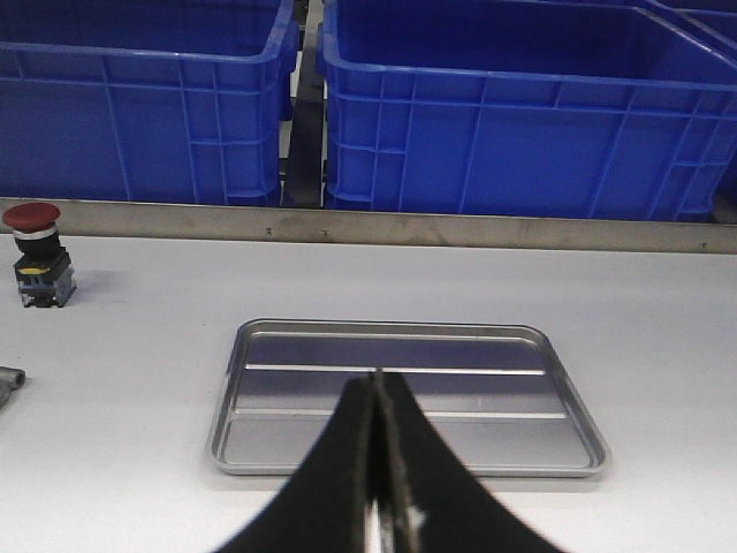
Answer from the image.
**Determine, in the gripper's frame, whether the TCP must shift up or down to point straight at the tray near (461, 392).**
down

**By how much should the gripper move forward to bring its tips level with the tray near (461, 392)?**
23.8 cm

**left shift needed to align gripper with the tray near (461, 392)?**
no

